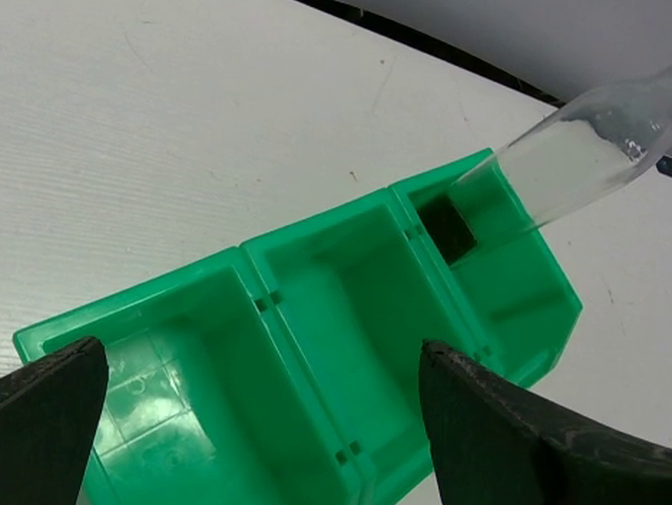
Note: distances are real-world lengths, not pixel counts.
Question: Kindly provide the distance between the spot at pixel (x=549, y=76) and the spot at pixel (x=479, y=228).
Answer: About 376 millimeters

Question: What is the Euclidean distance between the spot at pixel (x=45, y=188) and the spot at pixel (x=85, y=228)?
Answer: About 34 millimeters

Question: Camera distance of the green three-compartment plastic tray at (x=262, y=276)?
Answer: About 299 millimeters

